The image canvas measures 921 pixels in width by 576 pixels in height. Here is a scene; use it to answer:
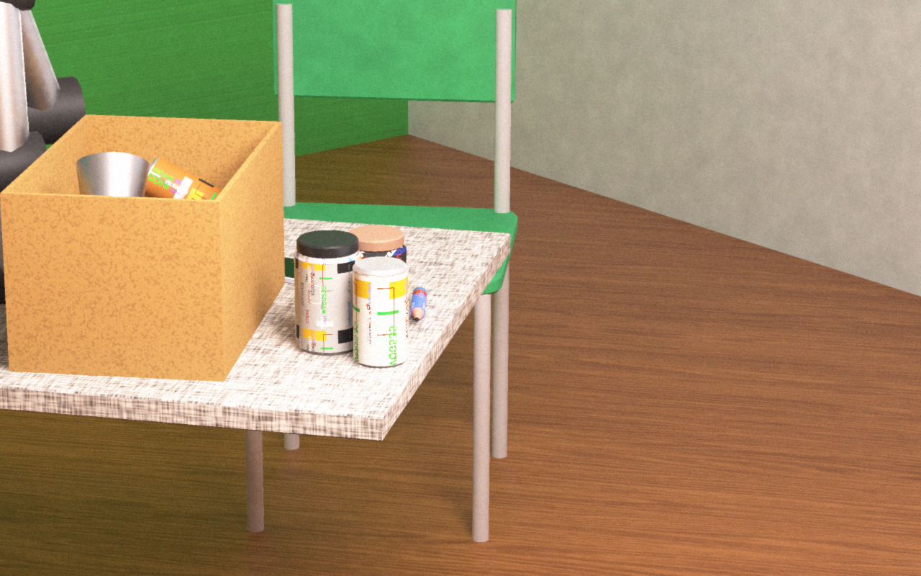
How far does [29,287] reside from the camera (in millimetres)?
3032

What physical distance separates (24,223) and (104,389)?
215 mm

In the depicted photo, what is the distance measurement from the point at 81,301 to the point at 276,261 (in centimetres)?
37.1

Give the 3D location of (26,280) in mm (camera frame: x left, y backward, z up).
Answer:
(510, -3030, 9)

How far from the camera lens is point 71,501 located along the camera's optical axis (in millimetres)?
4455

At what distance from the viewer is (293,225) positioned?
365.7 centimetres

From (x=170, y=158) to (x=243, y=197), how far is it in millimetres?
282

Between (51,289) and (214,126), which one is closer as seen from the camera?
(51,289)

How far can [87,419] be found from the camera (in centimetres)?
483.4

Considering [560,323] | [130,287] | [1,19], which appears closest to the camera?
[130,287]

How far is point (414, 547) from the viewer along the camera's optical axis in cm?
427.4

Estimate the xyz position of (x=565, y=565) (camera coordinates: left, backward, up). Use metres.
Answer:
(-0.171, -4.207, -0.452)

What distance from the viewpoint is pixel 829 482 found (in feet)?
14.945

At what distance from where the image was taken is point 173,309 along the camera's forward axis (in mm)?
3017

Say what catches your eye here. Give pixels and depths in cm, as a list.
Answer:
- marker [418,304]: 325.8 cm

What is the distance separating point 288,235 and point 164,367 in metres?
0.599

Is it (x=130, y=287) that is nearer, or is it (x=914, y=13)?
(x=130, y=287)

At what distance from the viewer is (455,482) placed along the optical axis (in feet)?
14.918
